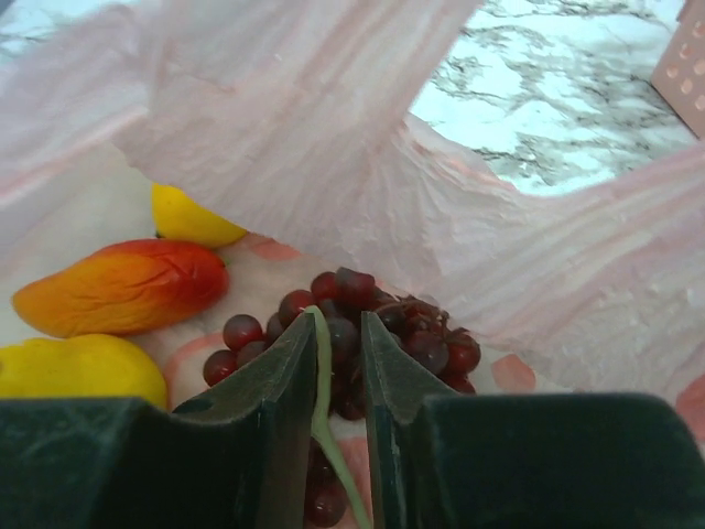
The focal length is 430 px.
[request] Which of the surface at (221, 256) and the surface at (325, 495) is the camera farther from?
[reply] The surface at (221, 256)
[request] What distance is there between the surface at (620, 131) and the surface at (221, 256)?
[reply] 11.2 inches
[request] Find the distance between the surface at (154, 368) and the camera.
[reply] 9.0 inches
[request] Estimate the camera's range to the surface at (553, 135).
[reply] 11.8 inches
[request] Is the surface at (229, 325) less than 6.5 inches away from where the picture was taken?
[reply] No
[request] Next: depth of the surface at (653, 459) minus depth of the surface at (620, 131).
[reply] -10.4 inches
